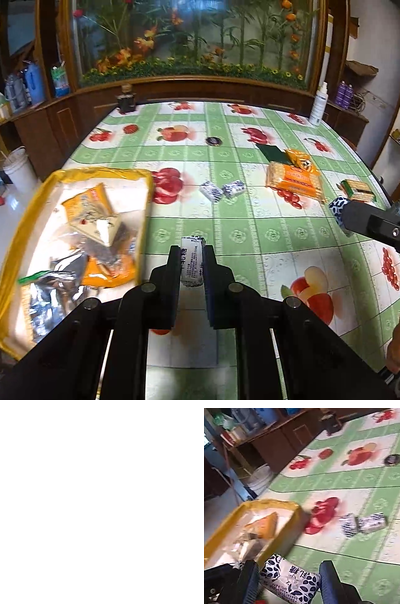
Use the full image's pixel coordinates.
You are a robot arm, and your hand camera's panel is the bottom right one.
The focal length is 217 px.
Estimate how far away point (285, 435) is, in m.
1.57
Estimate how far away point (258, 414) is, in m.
1.73
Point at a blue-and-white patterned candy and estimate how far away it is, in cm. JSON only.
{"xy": [290, 582], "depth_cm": 11.2}
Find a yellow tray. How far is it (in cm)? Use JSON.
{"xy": [228, 530], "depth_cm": 47.1}
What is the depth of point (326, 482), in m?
0.45
